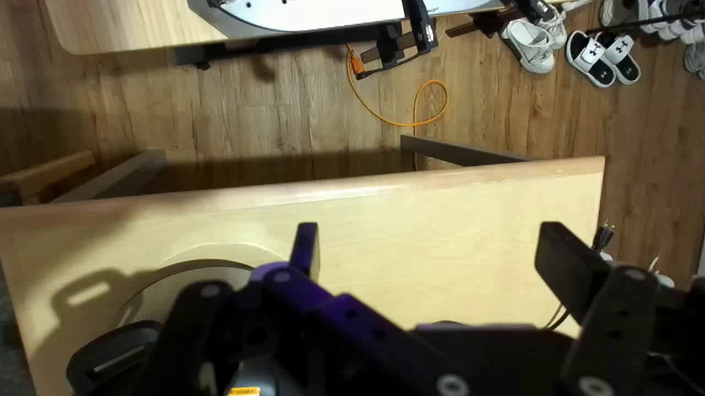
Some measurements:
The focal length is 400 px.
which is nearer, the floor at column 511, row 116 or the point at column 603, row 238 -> The point at column 603, row 238.
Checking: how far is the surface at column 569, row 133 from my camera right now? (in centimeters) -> Somewhere near 172 centimetres.
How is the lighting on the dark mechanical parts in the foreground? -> Dim, mostly in shadow
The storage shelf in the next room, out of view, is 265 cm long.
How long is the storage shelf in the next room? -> 265 cm
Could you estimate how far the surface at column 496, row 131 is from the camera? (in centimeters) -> I'd estimate 161 centimetres.
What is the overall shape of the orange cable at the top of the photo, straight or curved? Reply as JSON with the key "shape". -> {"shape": "curved"}
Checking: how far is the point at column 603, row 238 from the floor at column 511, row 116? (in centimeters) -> roughly 98 centimetres
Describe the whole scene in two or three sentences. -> The view looks down past dark mechanical parts onto a pale wooden table, with a wood-look floor beyond it. Another light wooden surface is at the top left, with an orange cable hanging down near it. Several shoes, including white sneakers and black-and-white slides, sit on the floor at the top right.
